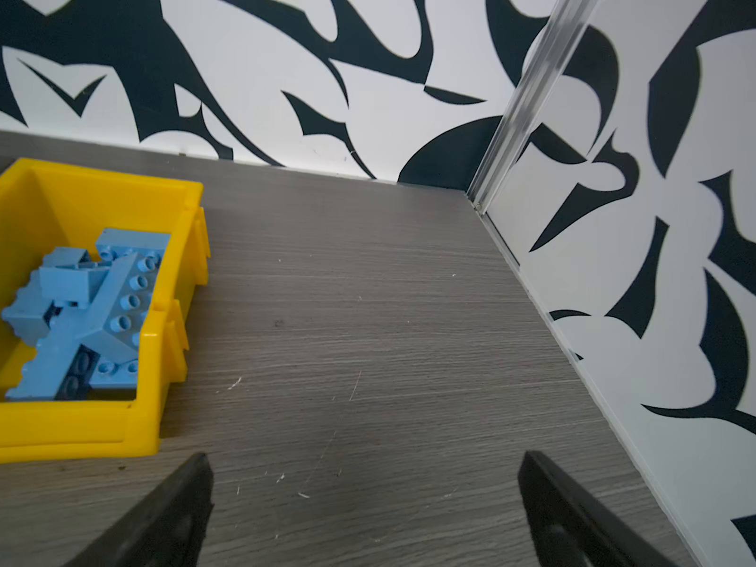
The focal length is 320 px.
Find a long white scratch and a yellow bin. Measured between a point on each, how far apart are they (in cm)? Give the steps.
Long white scratch: pixel (318, 463), depth ≈ 22.1 cm
Yellow bin: pixel (50, 205), depth ≈ 24.0 cm
Offset in the image plane ≈ 26.8 cm
Depth offset = 24.0 − 22.1 = 1.9 cm
Straight-line distance = √(offset in the image plane² + depth offset²) = √(26.8² + 1.9²) = 26.9 cm
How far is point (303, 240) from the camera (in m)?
0.369
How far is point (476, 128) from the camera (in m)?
0.519
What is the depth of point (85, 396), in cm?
20.7
